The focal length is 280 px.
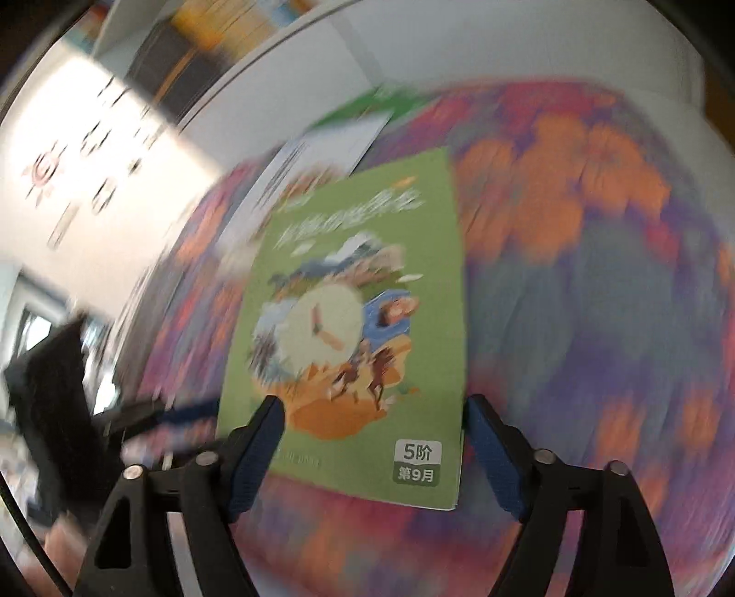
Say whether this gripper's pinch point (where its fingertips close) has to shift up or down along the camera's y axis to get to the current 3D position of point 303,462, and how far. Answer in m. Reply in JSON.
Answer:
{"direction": "down", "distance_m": 0.036}

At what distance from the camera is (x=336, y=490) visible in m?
0.122

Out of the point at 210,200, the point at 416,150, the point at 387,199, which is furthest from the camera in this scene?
the point at 210,200

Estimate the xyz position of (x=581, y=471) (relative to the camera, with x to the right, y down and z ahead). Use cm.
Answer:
(6.5, 4.5, 6.1)

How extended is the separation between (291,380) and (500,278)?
5.03 inches

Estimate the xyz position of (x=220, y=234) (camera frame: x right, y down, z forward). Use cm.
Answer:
(-20.2, -12.1, 32.8)

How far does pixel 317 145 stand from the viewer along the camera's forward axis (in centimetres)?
28.3

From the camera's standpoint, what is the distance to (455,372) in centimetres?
11.7

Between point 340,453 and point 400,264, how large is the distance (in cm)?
10.3

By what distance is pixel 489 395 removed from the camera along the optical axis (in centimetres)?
11.4

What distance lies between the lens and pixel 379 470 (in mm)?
114

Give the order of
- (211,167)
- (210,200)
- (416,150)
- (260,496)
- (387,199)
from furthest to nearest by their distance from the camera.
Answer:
1. (211,167)
2. (210,200)
3. (416,150)
4. (387,199)
5. (260,496)

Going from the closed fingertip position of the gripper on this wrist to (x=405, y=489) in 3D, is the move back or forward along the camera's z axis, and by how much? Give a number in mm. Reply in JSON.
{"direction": "back", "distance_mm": 24}

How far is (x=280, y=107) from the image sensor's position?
14.57 inches

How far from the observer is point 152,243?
1056 millimetres

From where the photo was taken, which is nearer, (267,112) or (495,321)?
(495,321)

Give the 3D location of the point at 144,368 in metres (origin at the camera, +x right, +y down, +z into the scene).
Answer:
(-0.312, 0.059, 0.295)

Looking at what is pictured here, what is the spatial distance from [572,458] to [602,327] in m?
0.060

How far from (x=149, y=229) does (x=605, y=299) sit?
1579 millimetres

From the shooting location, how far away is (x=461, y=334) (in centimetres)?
12.3

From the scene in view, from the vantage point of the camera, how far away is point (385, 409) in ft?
0.410

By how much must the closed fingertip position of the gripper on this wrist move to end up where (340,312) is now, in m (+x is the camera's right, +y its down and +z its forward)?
(-0.018, -0.044, 0.031)

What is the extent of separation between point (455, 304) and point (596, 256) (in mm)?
83

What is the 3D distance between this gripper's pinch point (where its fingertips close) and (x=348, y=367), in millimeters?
24

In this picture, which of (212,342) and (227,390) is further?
(212,342)

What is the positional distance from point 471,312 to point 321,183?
7.50 inches
